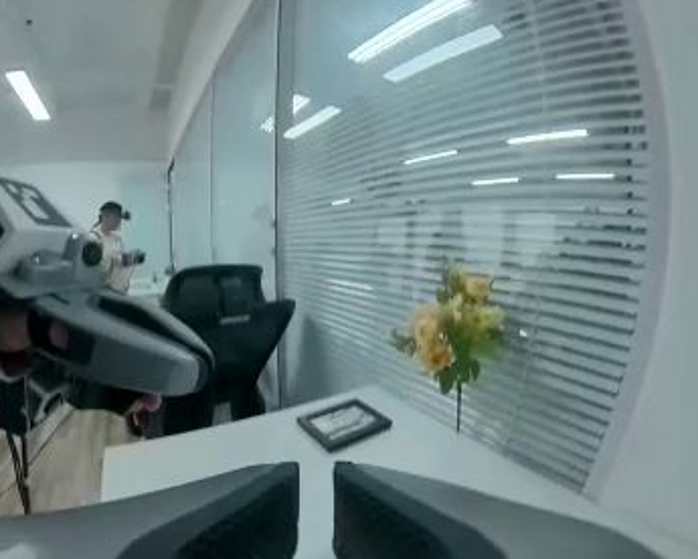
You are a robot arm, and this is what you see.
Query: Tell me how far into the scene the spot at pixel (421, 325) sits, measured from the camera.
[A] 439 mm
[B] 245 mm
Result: A
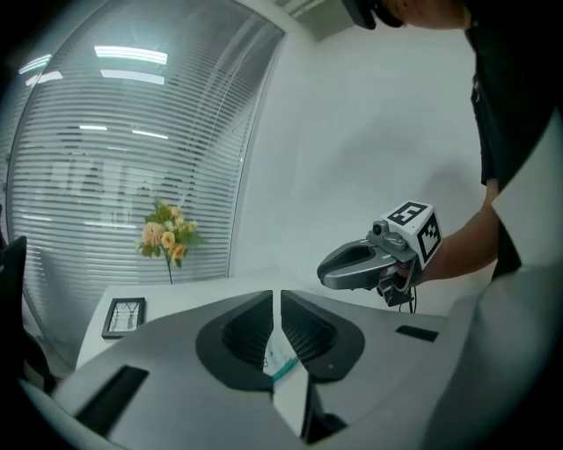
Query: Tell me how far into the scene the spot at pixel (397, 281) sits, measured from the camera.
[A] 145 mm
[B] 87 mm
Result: A
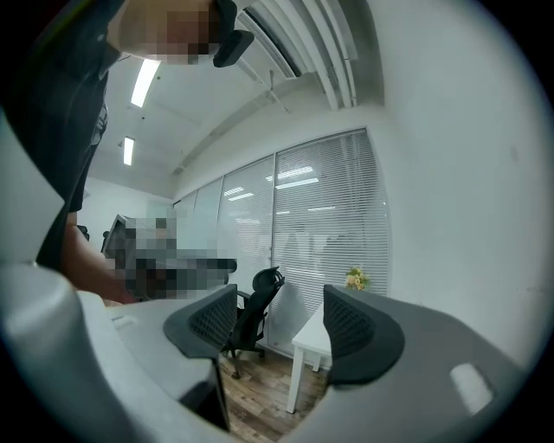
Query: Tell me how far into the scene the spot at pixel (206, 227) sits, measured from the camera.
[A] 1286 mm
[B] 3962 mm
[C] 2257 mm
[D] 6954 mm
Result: C
